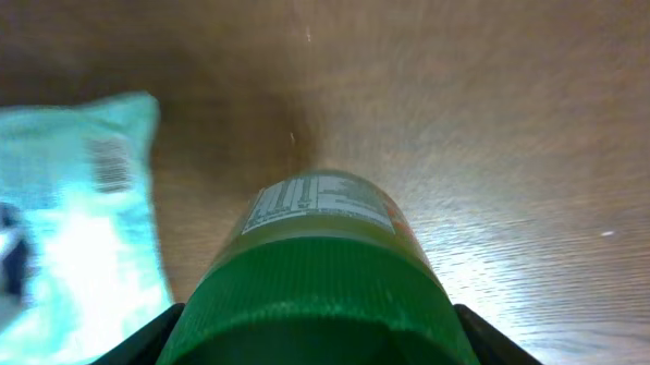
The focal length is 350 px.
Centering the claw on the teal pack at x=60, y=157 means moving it 9 cm left and 3 cm up.
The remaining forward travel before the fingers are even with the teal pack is 5 cm.
